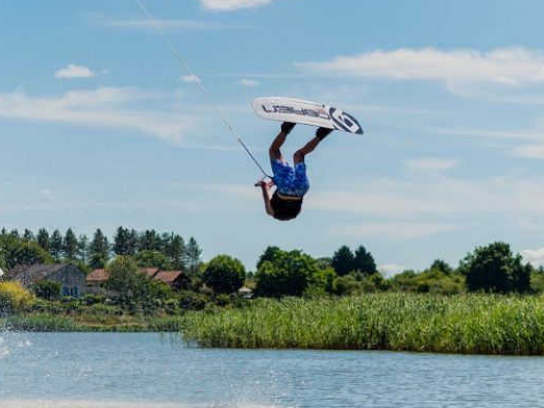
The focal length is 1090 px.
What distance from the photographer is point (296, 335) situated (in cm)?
4524

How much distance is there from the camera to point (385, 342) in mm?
44585

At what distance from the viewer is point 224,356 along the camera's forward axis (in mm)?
45340

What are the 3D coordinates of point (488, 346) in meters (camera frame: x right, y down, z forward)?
(8.11, 5.33, 41.16)

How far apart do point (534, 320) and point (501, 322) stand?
120 cm

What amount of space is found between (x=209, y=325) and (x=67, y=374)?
10.1 m

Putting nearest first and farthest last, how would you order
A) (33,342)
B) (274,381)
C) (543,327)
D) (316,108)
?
(316,108)
(274,381)
(543,327)
(33,342)

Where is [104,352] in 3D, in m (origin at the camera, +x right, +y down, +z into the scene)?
(-8.62, 7.65, 56.21)

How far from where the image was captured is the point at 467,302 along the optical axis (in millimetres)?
45634

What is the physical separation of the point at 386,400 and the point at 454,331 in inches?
583

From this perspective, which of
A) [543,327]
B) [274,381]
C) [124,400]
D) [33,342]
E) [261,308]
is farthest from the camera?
[33,342]

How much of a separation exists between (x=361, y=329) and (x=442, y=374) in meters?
9.79

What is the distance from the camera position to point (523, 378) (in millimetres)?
32772

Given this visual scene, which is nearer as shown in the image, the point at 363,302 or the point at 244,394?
the point at 244,394

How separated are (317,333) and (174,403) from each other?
18.0m

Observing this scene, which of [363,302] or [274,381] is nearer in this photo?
[274,381]

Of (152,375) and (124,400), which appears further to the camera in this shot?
(152,375)

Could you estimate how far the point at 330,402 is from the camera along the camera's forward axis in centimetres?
2781

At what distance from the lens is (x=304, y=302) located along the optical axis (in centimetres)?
4973

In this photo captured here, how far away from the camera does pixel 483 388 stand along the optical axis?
3027 cm

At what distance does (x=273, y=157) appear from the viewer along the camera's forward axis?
1715 cm

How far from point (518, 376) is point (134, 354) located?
23244 millimetres

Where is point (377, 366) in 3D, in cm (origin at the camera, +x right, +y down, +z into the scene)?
(365, 563, 3782)
